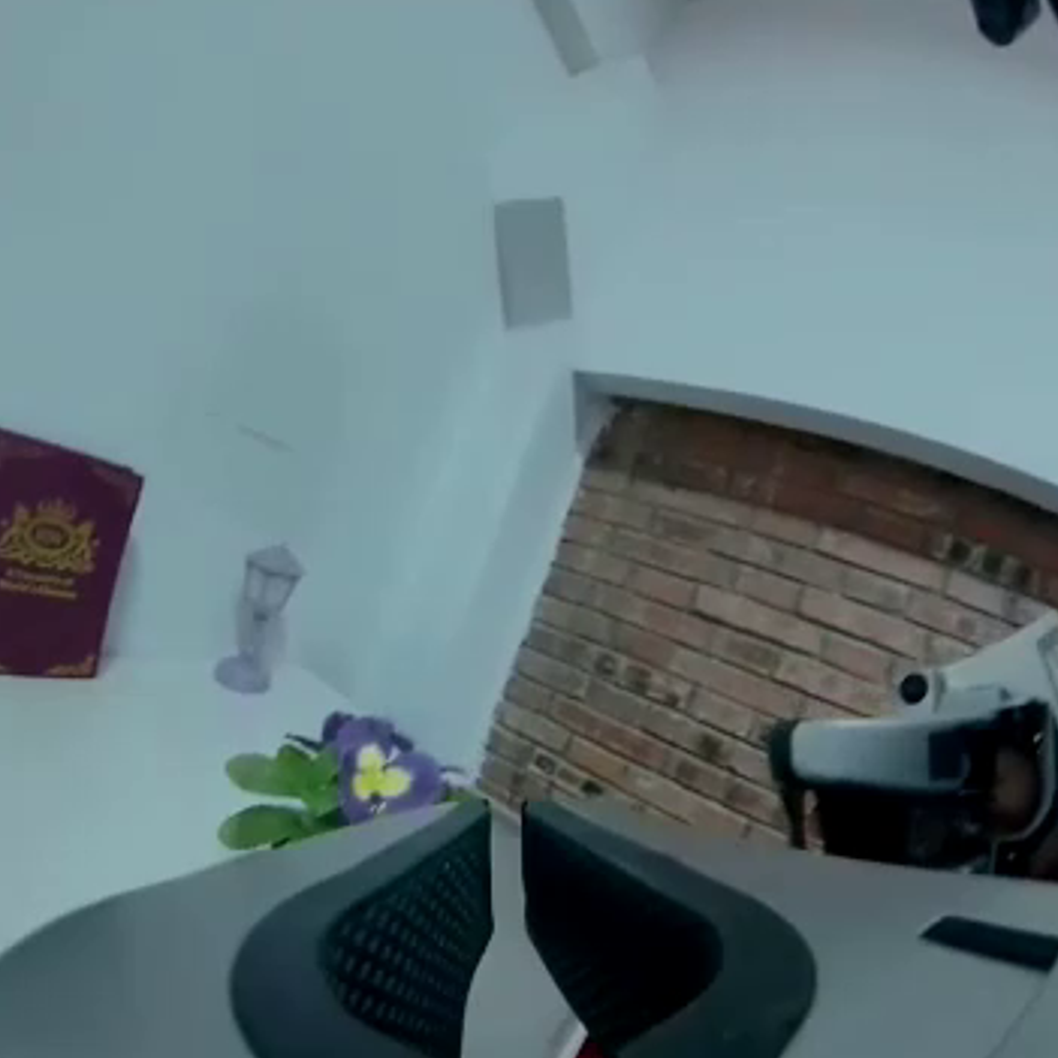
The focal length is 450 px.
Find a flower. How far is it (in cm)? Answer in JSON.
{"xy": [384, 779], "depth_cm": 19.3}
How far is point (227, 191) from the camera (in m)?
0.363
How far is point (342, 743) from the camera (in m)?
0.204
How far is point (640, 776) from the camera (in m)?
0.771
